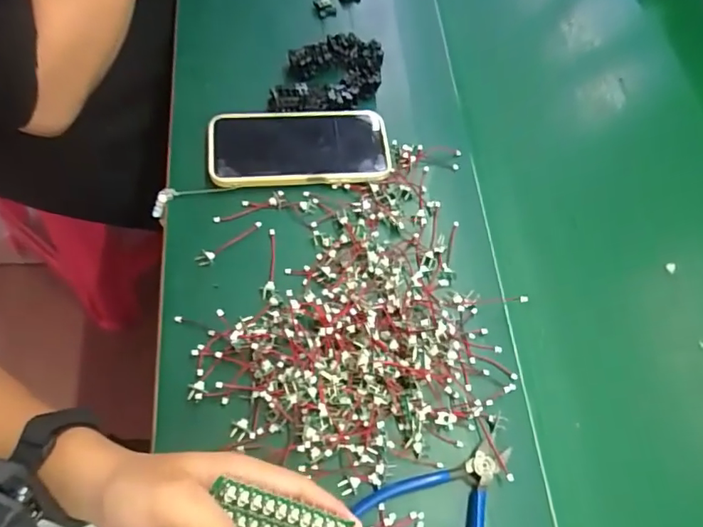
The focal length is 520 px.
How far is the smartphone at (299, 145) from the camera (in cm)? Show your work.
Opposite edges: (206, 152), (388, 147)
Physical span across the line of sight ≈ 17.3 cm
Apparent span = √((388 - 206)² + (152 - 147)²) = 182 px
Distance from the camera = focal length · physical span / apparent span = 520 · 17.3 / 182 = 49.4 cm
